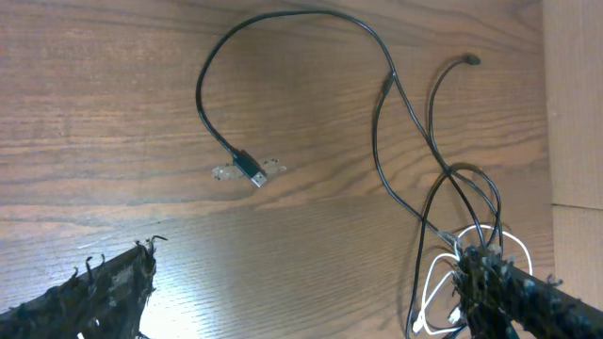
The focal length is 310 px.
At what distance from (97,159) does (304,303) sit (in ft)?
0.891

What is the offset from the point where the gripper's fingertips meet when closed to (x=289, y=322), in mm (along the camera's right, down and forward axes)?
(-10, 146, 261)

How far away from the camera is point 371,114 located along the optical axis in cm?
39.3

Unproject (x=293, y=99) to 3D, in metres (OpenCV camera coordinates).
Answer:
(-0.006, -0.080, 0.357)

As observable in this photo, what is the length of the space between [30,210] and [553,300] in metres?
0.361

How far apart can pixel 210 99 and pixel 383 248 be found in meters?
0.282

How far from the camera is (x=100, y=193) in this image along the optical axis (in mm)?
291

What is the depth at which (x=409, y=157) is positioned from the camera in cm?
41.3

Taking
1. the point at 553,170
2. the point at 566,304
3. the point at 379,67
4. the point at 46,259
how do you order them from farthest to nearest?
the point at 553,170 → the point at 379,67 → the point at 46,259 → the point at 566,304

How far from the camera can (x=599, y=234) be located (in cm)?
46.2

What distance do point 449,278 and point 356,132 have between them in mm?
256

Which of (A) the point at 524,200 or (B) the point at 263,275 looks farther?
(A) the point at 524,200

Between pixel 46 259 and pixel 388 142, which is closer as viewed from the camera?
pixel 46 259

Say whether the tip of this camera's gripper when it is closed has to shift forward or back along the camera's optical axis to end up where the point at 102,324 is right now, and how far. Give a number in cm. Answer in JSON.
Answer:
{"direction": "back", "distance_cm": 2.0}

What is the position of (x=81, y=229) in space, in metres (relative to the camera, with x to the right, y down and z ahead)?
(-0.204, 0.058, 0.285)

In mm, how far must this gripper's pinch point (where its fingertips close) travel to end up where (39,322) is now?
62

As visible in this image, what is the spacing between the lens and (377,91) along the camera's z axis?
0.395m

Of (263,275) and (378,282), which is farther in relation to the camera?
(378,282)

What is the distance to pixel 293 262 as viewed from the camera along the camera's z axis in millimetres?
357

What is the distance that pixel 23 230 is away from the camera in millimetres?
270

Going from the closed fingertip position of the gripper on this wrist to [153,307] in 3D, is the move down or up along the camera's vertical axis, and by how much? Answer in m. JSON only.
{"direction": "down", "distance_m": 0.106}

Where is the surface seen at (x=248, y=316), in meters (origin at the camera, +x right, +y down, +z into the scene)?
(-0.056, 0.166, 0.340)

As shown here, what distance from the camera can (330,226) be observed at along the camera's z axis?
373 mm

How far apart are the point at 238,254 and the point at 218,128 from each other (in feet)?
0.457

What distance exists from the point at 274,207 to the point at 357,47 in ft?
0.738

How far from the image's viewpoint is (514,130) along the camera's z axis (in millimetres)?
483

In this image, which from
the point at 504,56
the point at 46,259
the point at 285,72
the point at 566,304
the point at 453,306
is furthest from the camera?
the point at 504,56
